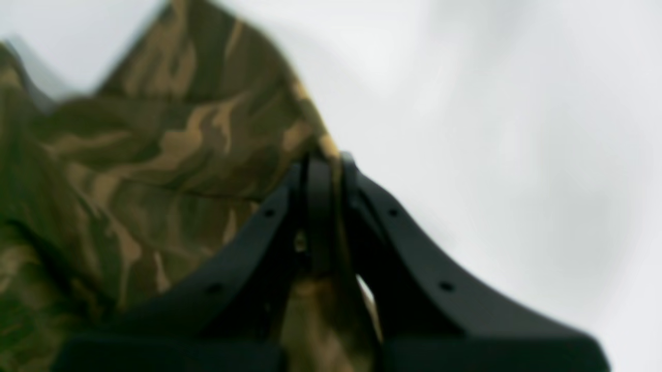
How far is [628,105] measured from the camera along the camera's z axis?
0.467 feet

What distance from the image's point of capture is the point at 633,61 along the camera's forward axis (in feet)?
0.47

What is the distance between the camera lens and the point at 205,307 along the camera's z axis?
5.3cm

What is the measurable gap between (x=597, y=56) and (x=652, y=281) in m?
0.12

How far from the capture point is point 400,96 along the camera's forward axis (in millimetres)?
153

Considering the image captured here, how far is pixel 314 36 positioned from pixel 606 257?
0.19 metres

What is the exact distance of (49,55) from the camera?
0.17 meters

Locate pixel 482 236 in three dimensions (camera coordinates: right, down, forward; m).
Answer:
(0.078, 0.026, 0.147)

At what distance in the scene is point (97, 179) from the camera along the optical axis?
0.484 ft

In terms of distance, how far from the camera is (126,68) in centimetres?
15.2

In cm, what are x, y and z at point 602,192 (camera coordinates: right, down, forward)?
(13.7, 0.3, 14.2)

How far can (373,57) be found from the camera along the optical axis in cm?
15.5

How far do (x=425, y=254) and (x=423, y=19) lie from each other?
0.457 ft

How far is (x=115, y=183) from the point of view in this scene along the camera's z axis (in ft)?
0.48

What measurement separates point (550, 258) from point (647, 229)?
0.165ft

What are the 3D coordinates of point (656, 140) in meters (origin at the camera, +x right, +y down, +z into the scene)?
(0.165, -0.023, 0.141)

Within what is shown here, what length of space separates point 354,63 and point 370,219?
0.10m

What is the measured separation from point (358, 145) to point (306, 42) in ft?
0.21
